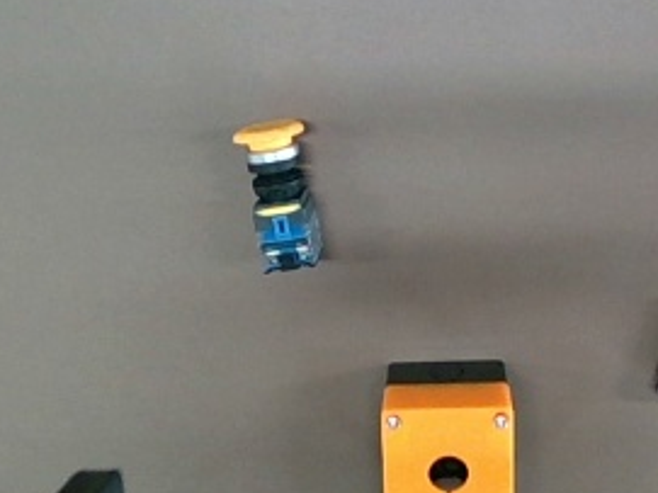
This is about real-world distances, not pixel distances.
<question>Quick check: how far is the spot at pixel (360,256) from the spot at pixel (151,426)?</question>
<answer>169 millimetres</answer>
<question>Depth reading at the spot at pixel (457,411)?</question>
<answer>519 millimetres</answer>
<question>How far away from the viewer does the spot at pixel (484,193) sit?</question>
<answer>539 millimetres</answer>
<question>Give me the depth of the spot at pixel (360,256).</question>
<answer>559 millimetres</answer>
<question>what depth is the spot at pixel (229,234) at</question>
<answer>563 millimetres</answer>
<question>Judging from the image, how far is the spot at pixel (350,324) from the spot at pixel (457,411)?</question>
<answer>90 millimetres</answer>
